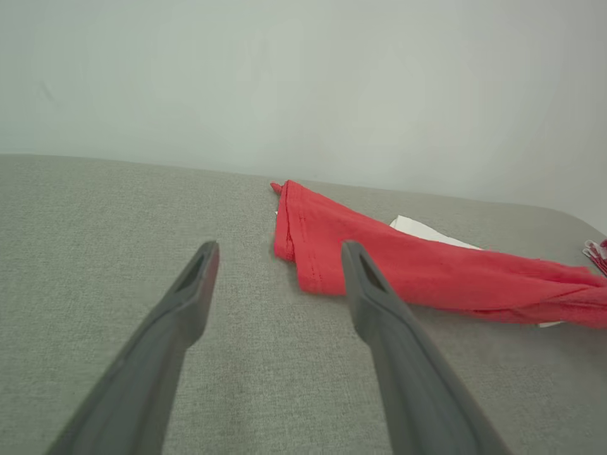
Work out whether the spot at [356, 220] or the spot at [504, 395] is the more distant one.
The spot at [356, 220].
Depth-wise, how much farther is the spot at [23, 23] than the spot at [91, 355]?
Approx. 18.0 cm.
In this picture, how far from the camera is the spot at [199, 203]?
Approx. 31.3 cm.
